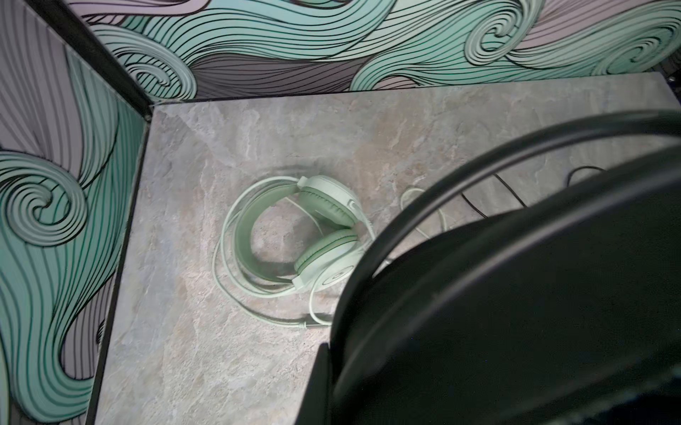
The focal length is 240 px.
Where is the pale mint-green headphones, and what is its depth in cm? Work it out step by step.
Location: (327, 201)
Edges: (254, 316), (326, 176)
Size in the image = √((326 − 254)² + (316 − 176)²) = 157 px
True size ≈ 23.6 cm
Distance from the camera = focal length × true size ÷ size in the image = 240 × 23.6 ÷ 157 = 36.1 cm
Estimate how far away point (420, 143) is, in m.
0.476
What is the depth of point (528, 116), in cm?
49.7
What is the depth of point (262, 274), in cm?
38.2
